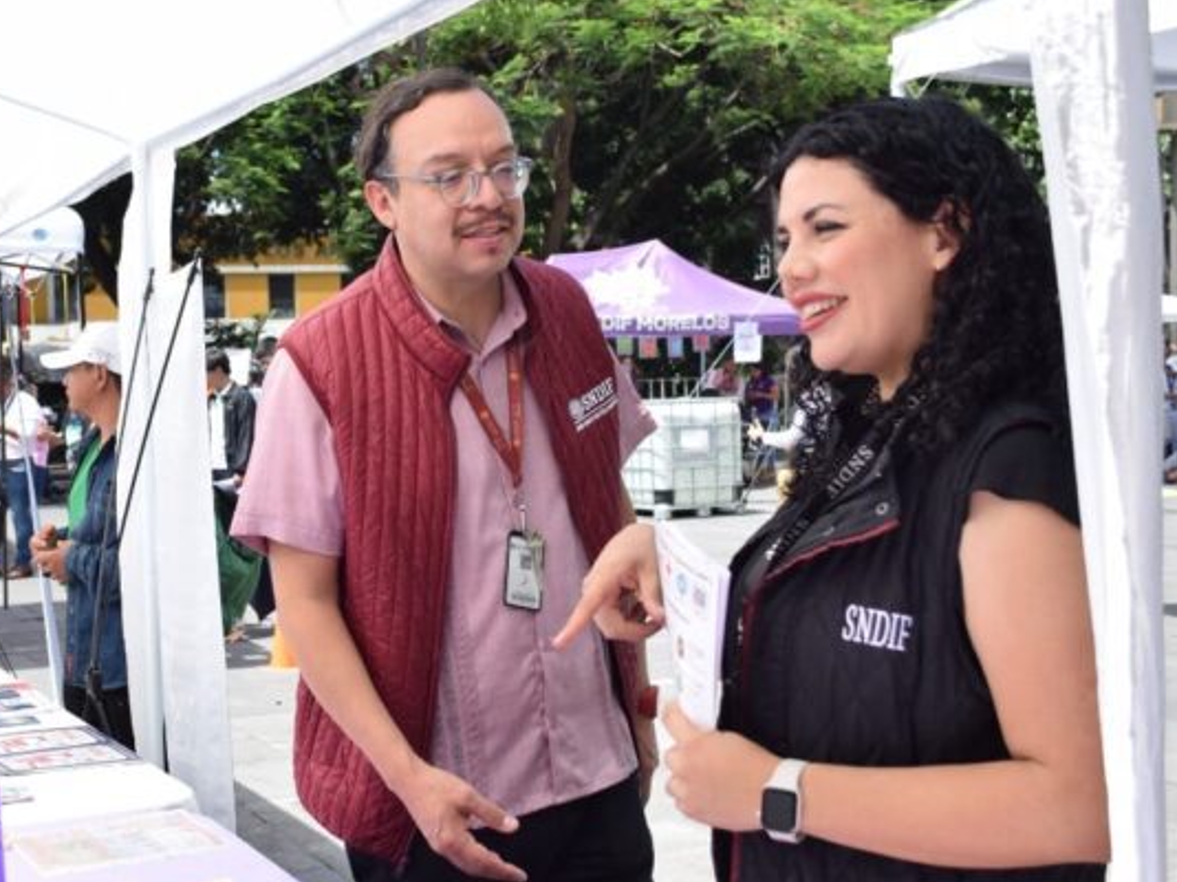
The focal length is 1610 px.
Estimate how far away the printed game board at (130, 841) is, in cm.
279.1
